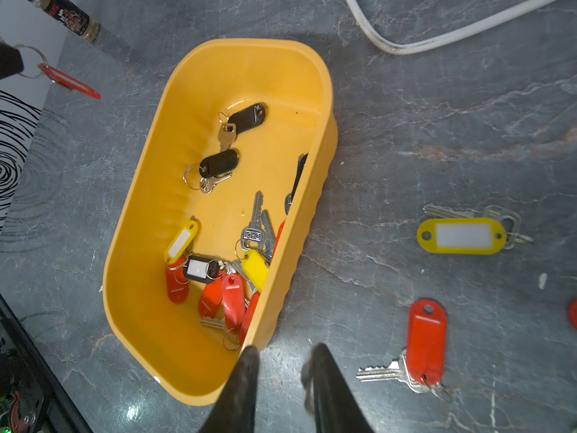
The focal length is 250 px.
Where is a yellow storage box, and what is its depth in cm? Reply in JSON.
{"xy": [233, 73], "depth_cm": 23.0}
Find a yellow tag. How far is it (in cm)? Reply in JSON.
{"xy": [256, 270], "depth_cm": 22.2}
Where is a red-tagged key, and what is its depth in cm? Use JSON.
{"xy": [425, 337], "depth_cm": 16.6}
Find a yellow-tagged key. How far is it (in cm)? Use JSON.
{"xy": [465, 235], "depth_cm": 16.5}
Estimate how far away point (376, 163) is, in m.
0.20
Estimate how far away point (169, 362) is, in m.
0.19
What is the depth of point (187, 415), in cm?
24.2
